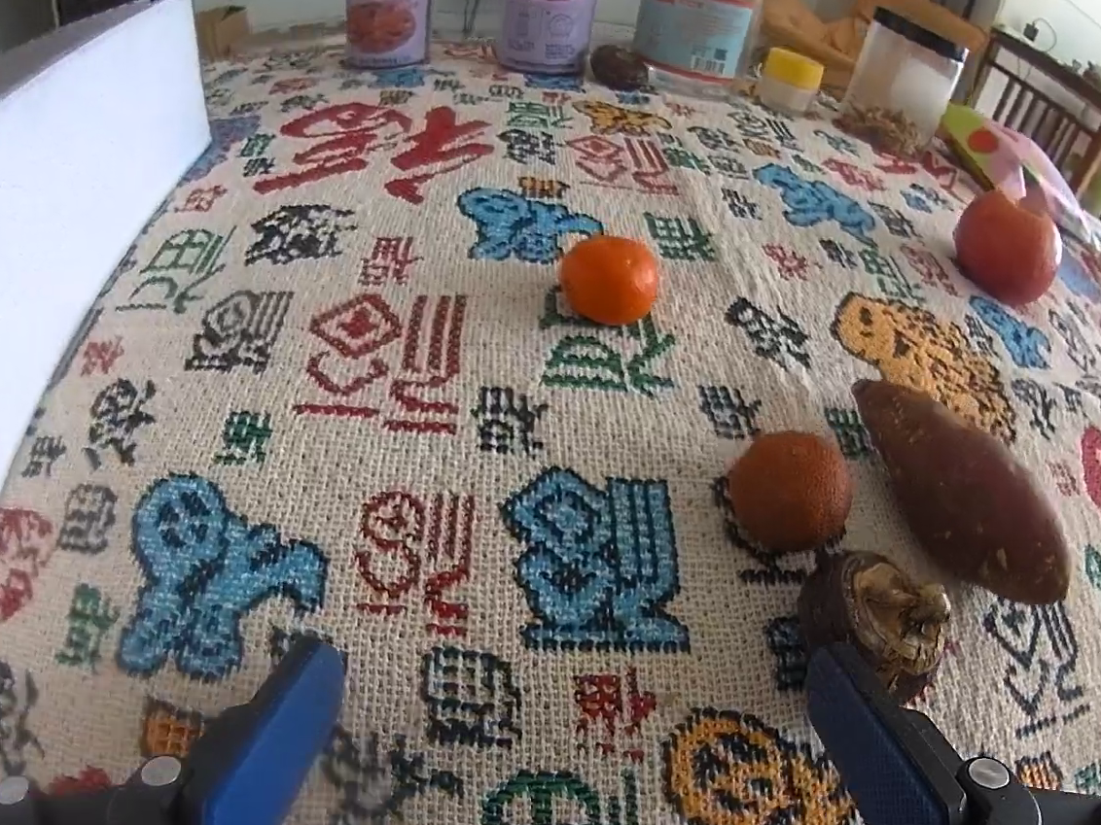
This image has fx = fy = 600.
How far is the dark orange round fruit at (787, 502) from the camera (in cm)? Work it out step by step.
Real span ≈ 3.1 cm
Edge pixels: (787, 430), (787, 554)
Span in the image = 554 - 430 = 124 px
Depth = focal length · real span / span in the image = 600 · 3.1 / 124 = 15.0 cm
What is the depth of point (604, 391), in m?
0.181
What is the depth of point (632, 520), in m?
0.156
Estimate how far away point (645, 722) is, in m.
0.126
